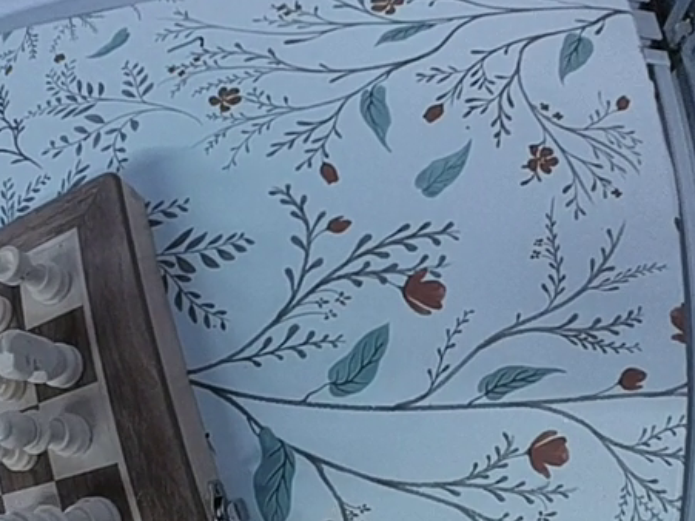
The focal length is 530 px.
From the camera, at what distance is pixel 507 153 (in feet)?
0.67

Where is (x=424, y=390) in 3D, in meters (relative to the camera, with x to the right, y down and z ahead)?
(0.028, 0.046, 0.181)

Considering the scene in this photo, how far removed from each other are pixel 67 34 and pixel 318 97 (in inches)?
6.90

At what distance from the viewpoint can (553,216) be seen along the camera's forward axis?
19.5cm

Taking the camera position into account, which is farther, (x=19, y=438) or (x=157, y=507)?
(x=157, y=507)

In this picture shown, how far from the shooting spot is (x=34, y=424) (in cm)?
13.9

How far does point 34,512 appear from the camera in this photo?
0.12 meters

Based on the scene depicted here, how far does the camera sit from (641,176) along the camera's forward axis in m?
0.20

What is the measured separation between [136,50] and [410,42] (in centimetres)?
14.5

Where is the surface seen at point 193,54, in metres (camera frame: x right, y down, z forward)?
(-0.076, -0.105, 0.244)

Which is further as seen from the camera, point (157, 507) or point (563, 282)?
point (563, 282)

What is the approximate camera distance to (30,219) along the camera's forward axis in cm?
19.7

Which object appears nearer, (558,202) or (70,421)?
(70,421)

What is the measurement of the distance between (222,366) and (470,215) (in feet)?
0.36

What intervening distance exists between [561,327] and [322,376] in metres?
0.09

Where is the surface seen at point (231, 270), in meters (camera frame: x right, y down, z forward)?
(-0.046, 0.004, 0.204)

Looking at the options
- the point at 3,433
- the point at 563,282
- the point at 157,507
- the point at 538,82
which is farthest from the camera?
the point at 538,82

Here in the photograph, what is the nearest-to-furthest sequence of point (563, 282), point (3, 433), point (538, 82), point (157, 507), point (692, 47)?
point (3, 433) < point (157, 507) < point (563, 282) < point (538, 82) < point (692, 47)

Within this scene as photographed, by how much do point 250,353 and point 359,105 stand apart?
0.373ft

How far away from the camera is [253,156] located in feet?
0.72

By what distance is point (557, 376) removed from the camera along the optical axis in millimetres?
176

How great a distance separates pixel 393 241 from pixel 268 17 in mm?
136

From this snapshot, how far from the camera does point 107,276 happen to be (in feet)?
0.60
